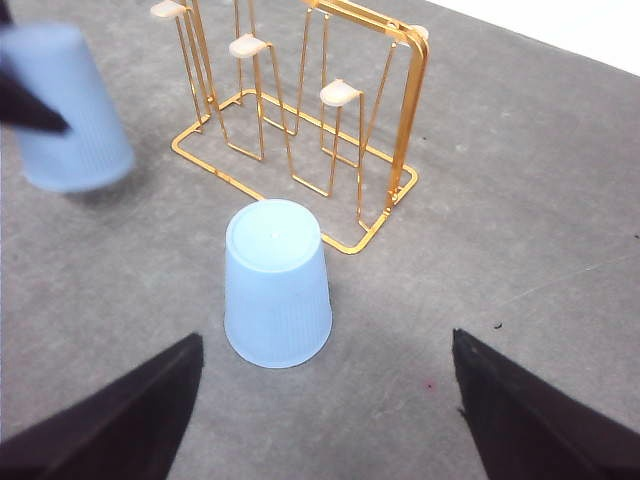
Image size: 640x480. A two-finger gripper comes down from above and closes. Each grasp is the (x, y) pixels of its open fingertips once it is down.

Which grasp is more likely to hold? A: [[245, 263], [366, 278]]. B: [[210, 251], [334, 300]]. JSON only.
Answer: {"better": "B", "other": "finger_hits_object"}

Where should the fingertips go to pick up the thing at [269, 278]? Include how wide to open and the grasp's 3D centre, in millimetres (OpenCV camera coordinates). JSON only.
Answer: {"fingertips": [[211, 278], [338, 269]], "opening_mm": 81, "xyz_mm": [-34, 23, 289]}

